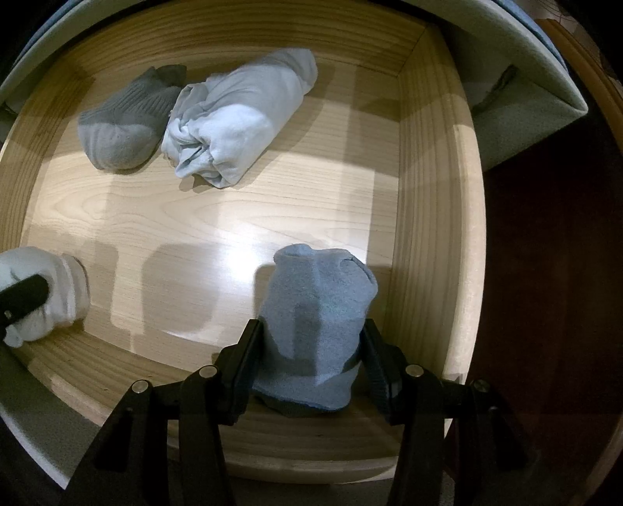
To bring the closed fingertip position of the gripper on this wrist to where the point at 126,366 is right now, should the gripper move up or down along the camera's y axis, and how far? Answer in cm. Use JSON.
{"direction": "down", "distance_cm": 2.9}

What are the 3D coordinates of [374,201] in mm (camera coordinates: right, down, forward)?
(40, -38, 143)

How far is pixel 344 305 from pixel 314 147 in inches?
4.26

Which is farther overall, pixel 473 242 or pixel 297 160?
pixel 297 160

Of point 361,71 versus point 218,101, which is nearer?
point 218,101

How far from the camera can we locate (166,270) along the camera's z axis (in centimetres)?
12.7

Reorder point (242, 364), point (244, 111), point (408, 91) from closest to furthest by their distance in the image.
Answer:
point (242, 364) < point (244, 111) < point (408, 91)

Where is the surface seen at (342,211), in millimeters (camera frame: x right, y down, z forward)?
(19, -31, 141)

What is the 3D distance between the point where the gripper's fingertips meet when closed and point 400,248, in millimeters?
68

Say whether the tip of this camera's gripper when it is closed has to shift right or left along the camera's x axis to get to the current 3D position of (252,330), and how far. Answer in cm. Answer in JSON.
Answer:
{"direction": "left", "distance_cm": 2.5}

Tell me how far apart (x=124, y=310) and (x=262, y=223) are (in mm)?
111

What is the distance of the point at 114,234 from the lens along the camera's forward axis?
0.125m

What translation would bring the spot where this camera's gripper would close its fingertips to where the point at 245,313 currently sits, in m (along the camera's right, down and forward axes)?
(-0.038, -0.008, 0.001)

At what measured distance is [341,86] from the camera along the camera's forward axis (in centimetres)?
15.2

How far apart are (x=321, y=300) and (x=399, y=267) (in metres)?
0.069

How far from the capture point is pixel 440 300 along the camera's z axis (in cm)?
9.0

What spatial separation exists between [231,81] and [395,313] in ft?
0.541

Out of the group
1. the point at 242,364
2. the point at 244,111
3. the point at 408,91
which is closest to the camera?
the point at 242,364

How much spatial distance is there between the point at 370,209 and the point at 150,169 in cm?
15.3

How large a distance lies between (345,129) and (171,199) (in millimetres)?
126

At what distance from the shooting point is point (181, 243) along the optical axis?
130mm

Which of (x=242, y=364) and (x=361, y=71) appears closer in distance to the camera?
(x=242, y=364)

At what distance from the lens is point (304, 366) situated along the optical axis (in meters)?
0.082

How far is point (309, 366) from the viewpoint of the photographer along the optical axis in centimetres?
8.2

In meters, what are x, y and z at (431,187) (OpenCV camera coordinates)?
(0.062, -0.039, 0.108)

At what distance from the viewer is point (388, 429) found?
0.305 ft

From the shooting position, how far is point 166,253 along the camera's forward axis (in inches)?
5.05
